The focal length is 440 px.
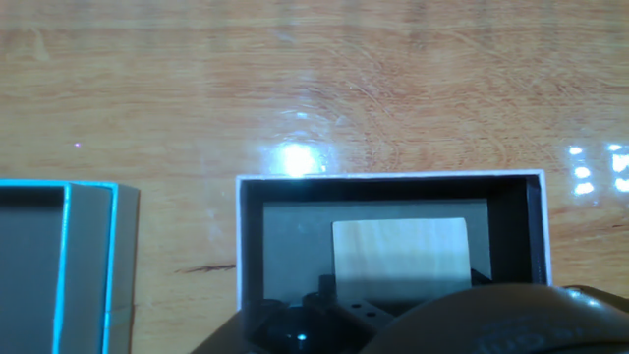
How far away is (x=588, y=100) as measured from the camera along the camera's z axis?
300 mm

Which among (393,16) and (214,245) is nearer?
(214,245)

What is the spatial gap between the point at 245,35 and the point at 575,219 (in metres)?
0.249

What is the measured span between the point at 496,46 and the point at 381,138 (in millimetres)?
101

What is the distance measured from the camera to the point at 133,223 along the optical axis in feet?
0.904

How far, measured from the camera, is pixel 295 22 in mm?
302

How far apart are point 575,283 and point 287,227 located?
187 millimetres

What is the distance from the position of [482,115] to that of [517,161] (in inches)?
1.50

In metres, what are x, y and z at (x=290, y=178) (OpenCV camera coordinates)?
(-0.014, 0.000, 0.209)

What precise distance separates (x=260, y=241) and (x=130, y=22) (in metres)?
0.172

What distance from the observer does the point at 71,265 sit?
210 millimetres

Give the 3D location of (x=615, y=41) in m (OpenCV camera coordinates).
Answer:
(0.202, -0.094, 0.305)

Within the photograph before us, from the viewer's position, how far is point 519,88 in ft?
0.983

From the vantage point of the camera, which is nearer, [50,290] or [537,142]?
[50,290]

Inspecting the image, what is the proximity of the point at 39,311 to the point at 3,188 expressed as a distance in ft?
0.306

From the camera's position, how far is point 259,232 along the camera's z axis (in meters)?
0.264

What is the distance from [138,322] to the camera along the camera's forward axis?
27.7 cm

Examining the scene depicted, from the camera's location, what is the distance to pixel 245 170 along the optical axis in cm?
28.9

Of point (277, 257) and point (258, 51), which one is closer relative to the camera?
point (277, 257)

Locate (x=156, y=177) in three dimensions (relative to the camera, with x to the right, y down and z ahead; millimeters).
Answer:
(-106, -1, 288)

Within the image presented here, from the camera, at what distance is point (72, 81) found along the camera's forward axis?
0.294 m
